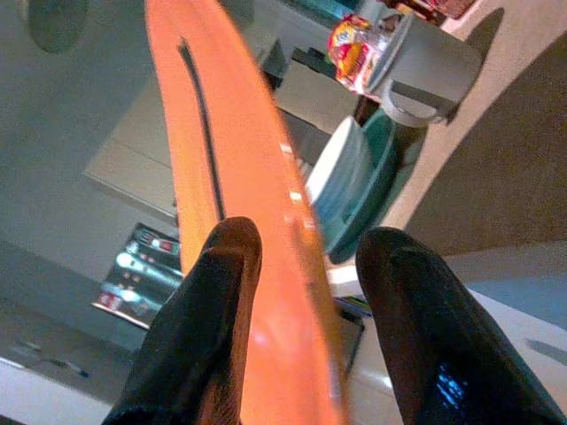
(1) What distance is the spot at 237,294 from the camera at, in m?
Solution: The camera is 0.068 m from the spot at 237,294.
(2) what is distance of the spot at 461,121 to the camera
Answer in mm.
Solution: 312 mm.
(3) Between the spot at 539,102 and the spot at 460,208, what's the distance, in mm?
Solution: Looks like 79 mm.
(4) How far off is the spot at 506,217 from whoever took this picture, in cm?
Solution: About 19.7 cm from the camera.
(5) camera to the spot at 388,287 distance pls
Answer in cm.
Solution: Roughly 7.6 cm from the viewpoint.
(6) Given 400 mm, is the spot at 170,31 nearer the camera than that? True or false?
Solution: True
